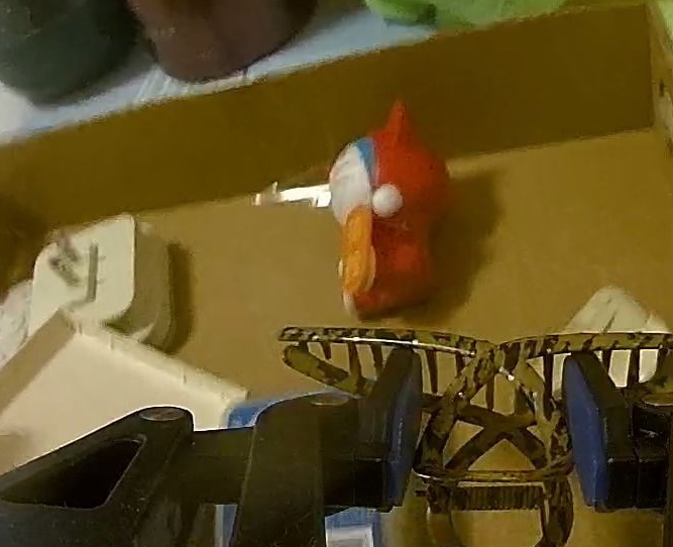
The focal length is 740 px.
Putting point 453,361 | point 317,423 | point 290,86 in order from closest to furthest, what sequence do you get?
point 317,423
point 453,361
point 290,86

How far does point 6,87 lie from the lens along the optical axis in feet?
1.542

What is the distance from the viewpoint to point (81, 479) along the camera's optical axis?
0.084 m

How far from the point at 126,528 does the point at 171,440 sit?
20 millimetres

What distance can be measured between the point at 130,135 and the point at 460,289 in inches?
6.29

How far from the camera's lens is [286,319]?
0.294 m

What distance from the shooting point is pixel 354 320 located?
282 mm

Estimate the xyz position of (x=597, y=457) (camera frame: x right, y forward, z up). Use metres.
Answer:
(0.034, 0.095, -0.025)

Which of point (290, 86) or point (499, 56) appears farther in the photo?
point (290, 86)

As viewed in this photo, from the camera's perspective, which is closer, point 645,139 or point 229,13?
point 645,139

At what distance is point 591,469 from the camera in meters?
0.097

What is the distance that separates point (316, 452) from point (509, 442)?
0.180 feet

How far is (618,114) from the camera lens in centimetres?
28.4

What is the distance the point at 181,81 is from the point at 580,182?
0.846 feet

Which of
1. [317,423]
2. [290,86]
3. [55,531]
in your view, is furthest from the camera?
[290,86]

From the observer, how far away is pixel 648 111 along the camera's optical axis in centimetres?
28.1

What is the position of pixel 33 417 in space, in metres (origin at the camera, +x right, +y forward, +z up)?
(-0.112, 0.258, -0.054)

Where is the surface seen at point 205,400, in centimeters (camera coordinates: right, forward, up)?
(-4.5, 25.4, -4.3)

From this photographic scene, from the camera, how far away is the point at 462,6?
0.341 metres

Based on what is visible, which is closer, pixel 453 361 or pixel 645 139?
pixel 453 361

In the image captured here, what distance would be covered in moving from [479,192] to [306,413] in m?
0.220

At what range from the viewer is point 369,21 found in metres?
0.409

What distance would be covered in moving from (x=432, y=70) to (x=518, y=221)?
0.067m
